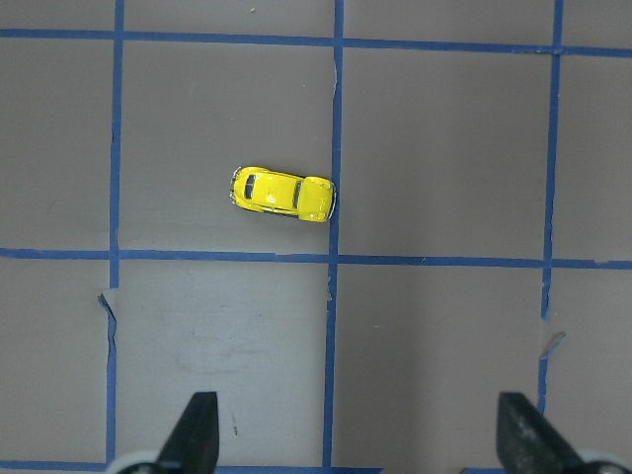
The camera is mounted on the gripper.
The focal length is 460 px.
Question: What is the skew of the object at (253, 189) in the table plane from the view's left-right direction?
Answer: 10°

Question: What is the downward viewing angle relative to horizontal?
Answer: 88°

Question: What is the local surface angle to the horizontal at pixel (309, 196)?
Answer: 7°

